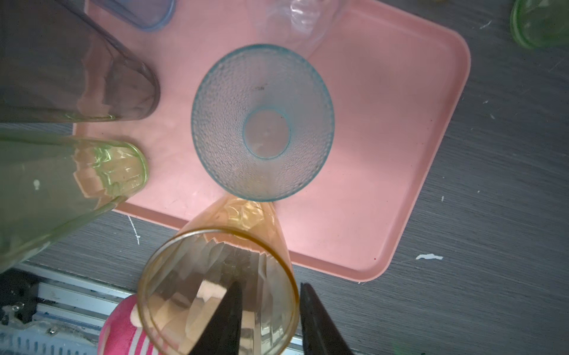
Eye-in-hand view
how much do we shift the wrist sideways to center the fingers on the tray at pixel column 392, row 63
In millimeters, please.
My estimate is 129 millimeters right.

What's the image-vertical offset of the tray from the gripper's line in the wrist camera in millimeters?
Nudge it 95 millimeters up.

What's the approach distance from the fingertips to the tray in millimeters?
That'd be 176 millimeters.

